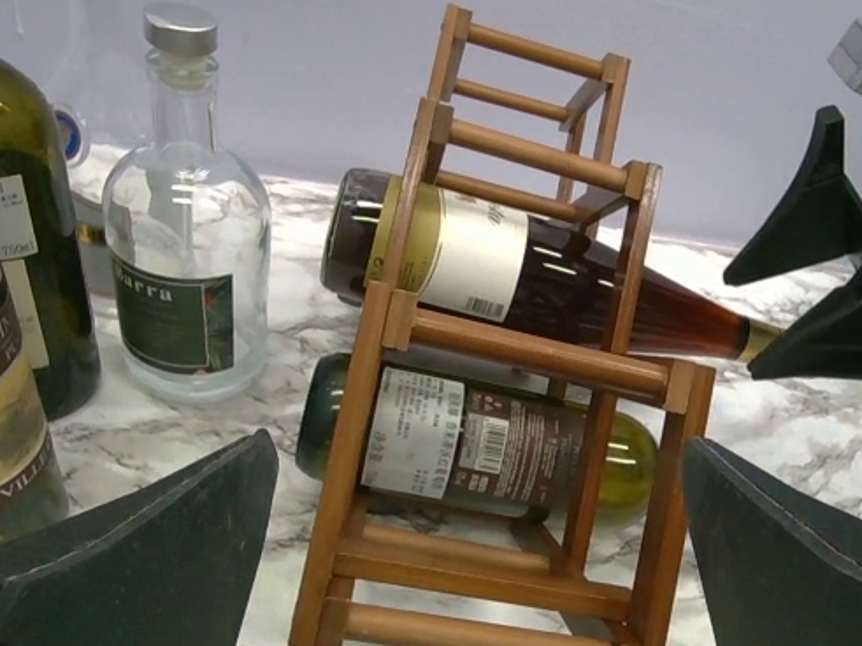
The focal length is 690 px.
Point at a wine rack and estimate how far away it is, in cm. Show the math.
Position in the image: (617, 625)
Opposite edges: (359, 324), (711, 390)
Apparent span = sqrt((711 - 359)**2 + (390 - 324)**2) = 358 px
Real span ~ 12.9 cm
Depth = focal length * real span / apparent span = 690 * 12.9 / 358 = 24.9 cm
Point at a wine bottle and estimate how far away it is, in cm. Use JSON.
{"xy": [4, 181], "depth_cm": 31.5}
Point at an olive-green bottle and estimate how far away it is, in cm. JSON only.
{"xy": [453, 441], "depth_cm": 36.9}
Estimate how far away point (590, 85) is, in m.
0.501
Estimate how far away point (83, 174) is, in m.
0.412
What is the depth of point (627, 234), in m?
0.369
